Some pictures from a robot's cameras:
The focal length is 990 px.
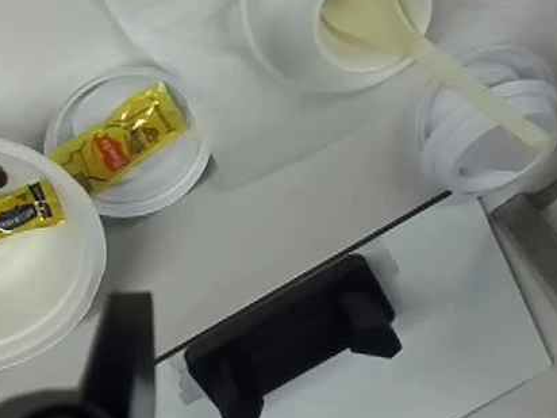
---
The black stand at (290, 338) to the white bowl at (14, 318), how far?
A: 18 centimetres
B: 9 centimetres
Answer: A
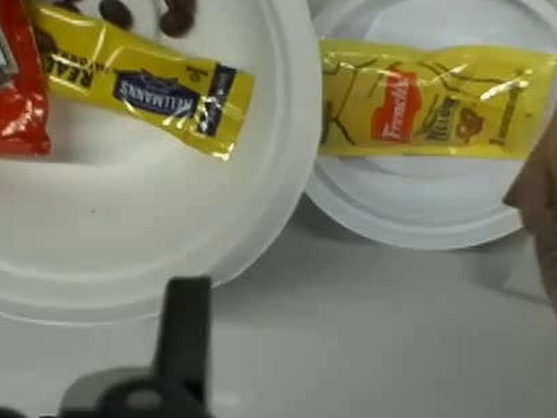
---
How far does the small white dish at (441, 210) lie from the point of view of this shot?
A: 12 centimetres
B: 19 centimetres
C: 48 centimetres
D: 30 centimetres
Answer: D
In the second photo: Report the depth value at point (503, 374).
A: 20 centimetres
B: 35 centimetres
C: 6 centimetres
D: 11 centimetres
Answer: B
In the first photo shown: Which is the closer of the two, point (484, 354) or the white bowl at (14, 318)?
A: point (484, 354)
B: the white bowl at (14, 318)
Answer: B
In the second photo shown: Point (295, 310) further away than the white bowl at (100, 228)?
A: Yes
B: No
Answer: A
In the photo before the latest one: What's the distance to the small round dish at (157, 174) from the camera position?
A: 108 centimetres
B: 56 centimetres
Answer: B
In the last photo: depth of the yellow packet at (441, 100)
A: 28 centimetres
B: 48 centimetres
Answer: A
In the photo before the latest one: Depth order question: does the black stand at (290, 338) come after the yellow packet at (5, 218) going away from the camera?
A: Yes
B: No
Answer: A
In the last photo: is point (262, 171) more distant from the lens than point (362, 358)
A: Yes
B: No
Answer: B
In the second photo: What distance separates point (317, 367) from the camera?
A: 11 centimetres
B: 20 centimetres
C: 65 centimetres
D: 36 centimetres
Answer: D
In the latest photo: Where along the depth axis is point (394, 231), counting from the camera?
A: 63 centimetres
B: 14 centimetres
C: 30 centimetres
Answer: C
